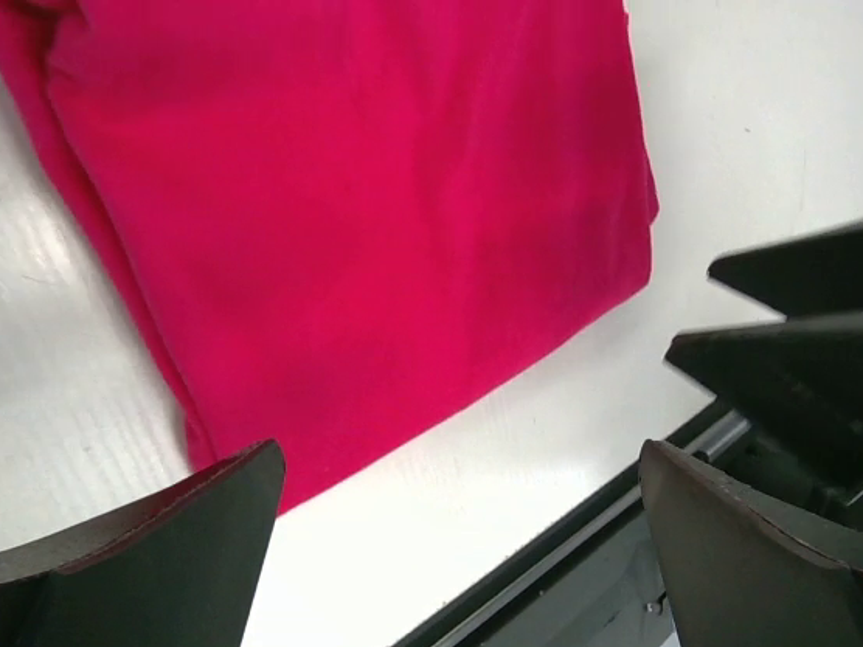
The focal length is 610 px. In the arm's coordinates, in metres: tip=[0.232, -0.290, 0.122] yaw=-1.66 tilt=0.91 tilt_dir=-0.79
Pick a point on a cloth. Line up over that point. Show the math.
Cloth: at (353, 208)
Going straight down, the gripper lands at: (289, 381)
Gap right in the picture ≈ 0.028 m
Gap up in the picture ≈ 0.062 m
Picture right, in the arm's axes = (cos(yaw), sin(yaw)) = (cos(-1.66), sin(-1.66)) = (-0.089, -0.996)
Picture up, in the arm's axes = (-sin(yaw), cos(yaw)) = (0.996, -0.089)
Move = gap right × picture right + gap up × picture up = 0.028 × (-0.089, -0.996) + 0.062 × (0.996, -0.089) = (0.059, -0.033) m
Goal = tip + move = (0.232, -0.290) + (0.059, -0.033) = (0.291, -0.323) m
Distance to move = √(0.059² + (-0.033)²) = 0.068 m
Lined up before the move (within 0.02 m)? 0.068 ≥ 0.02, so no
